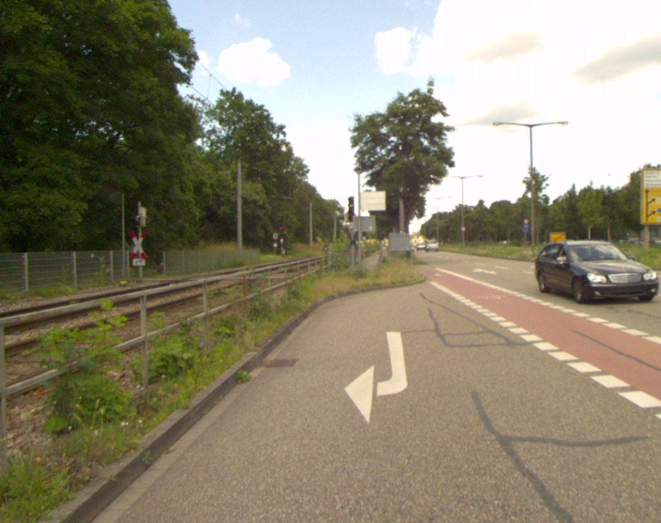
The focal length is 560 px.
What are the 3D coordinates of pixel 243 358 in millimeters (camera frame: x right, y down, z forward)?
(-1100, 1292, 7756)

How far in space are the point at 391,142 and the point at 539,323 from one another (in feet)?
102

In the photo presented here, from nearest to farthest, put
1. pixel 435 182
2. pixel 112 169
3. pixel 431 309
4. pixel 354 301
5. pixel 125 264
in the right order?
pixel 431 309 < pixel 354 301 < pixel 112 169 < pixel 125 264 < pixel 435 182

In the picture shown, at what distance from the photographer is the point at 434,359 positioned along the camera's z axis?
25.9 feet

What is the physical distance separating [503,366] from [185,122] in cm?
2433

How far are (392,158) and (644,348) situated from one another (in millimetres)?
33574

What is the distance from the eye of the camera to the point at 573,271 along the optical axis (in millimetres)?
13014

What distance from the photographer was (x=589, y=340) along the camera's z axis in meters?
8.43

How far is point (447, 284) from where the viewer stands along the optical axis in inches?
803

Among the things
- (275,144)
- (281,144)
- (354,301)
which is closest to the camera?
(354,301)

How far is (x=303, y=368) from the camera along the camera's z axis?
782 centimetres

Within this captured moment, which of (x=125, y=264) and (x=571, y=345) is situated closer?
(x=571, y=345)

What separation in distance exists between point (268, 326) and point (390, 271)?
12410 mm

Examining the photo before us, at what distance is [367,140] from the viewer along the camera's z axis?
3923 cm

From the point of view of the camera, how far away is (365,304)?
1508 cm

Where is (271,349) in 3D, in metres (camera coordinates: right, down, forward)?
(-0.81, 1.34, 8.76)

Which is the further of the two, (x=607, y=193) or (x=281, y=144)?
(x=281, y=144)

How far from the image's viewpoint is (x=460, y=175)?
7294 cm

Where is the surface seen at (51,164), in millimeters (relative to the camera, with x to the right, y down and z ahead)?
(-10191, -3622, 22085)

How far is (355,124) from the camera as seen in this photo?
1616 inches

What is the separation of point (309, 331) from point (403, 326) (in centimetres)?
183

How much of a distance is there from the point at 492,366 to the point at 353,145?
3304 centimetres

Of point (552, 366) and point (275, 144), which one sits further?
point (275, 144)
